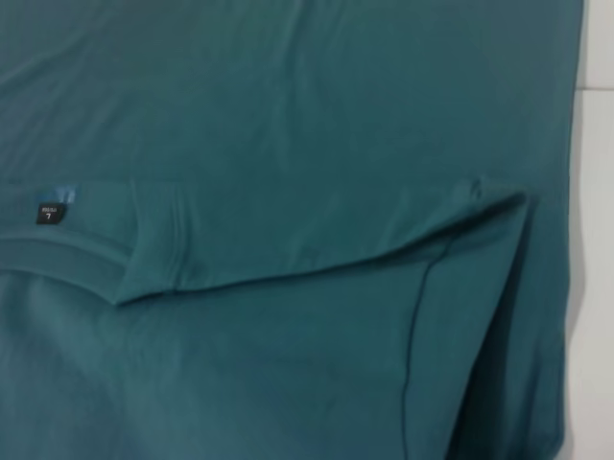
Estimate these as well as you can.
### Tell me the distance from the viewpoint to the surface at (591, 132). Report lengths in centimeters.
The depth is 30.0 centimeters.

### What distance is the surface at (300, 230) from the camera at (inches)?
Roughly 12.2 inches.

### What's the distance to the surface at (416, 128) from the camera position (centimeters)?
That's 33.0 centimeters.

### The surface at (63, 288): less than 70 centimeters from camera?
Yep

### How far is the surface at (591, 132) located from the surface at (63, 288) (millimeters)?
Around 296 millimeters, point to point.

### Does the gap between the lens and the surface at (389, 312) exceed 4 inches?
Yep

